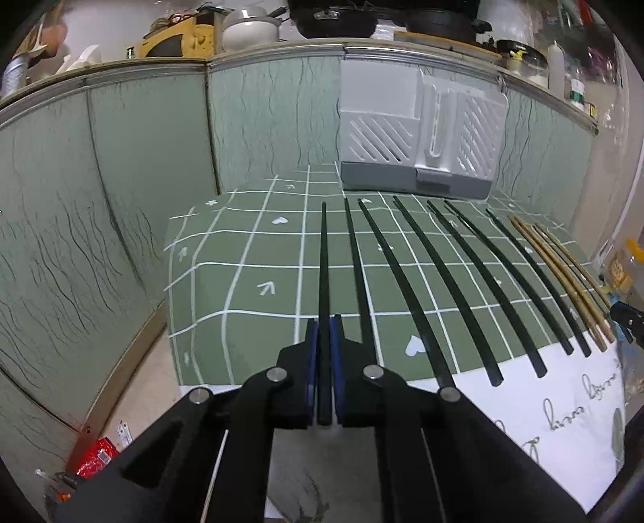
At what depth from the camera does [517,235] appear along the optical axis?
249 millimetres

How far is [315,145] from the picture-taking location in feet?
2.202

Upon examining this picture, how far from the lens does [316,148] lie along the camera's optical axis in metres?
0.677

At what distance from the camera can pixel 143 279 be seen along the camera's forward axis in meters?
0.547

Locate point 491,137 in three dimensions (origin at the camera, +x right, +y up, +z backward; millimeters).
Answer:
(239, 181, -252)

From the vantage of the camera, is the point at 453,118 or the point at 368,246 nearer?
the point at 368,246

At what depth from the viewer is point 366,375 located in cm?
7.4

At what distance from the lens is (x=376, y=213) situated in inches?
10.58

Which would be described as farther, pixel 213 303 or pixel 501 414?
pixel 213 303

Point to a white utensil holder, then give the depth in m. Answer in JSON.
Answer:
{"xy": [419, 141], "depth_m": 0.281}

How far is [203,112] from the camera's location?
0.633 meters

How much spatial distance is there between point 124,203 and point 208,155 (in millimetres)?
380

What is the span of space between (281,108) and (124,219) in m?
0.530

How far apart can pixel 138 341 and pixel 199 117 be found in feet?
2.331

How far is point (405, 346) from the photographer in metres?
0.138

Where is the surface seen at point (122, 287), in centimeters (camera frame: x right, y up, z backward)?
(-50.0, -5.3, -47.3)

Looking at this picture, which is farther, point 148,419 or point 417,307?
point 148,419

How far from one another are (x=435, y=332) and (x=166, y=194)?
2.376ft

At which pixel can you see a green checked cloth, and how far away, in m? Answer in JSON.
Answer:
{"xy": [250, 250], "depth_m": 0.210}
